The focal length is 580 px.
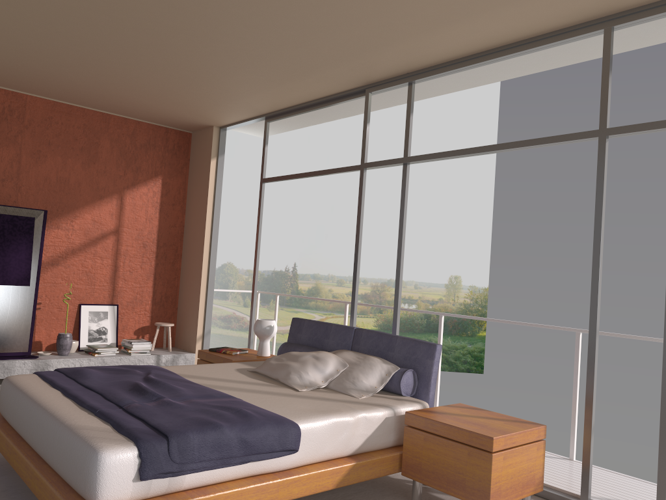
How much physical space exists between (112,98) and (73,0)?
248cm

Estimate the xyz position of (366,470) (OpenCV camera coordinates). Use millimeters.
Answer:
(196, 1289, 3376)

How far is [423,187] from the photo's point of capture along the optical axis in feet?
80.4

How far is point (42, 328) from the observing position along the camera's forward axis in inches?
259

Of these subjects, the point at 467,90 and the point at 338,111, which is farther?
the point at 467,90

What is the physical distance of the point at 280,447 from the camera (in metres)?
2.98

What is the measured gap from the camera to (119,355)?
21.8ft

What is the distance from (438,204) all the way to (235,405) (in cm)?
2198

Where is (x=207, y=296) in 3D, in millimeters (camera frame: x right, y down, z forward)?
(-1591, 588, 7293)

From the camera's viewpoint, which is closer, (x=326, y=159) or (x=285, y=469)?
(x=285, y=469)

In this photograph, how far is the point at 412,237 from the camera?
24.4 m

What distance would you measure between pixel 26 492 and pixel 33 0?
129 inches

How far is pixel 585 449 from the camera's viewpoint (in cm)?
361

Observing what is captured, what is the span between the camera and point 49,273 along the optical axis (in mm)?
6623

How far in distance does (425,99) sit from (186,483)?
23.7 metres

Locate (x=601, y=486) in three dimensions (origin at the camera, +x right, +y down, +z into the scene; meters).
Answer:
(1.82, 1.60, 3.90)

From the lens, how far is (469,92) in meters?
24.7

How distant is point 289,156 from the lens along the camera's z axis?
960 inches

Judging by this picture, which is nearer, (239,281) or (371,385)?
(371,385)

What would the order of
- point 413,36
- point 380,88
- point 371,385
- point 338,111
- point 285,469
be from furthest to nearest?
point 338,111, point 380,88, point 413,36, point 371,385, point 285,469

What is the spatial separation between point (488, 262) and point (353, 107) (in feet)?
64.0

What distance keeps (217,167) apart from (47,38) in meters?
2.82

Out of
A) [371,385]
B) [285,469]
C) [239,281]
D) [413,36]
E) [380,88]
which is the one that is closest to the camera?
[285,469]
